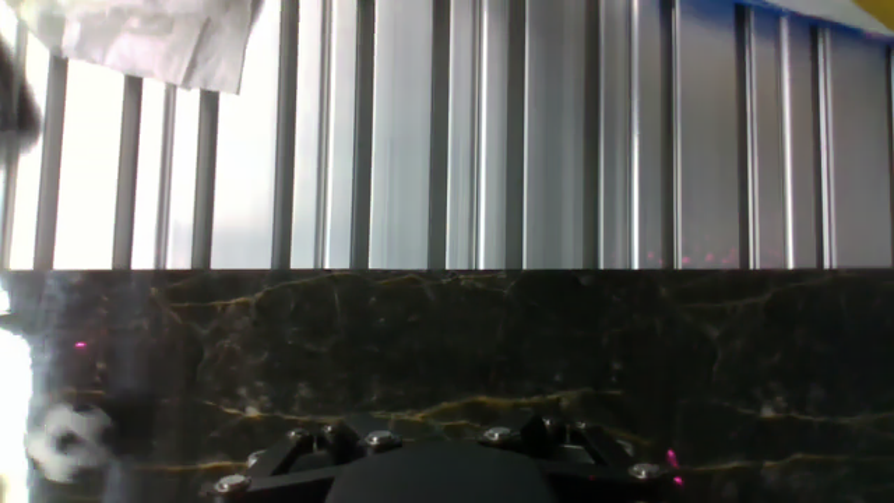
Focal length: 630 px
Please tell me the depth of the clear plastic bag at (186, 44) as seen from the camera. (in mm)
326 millimeters

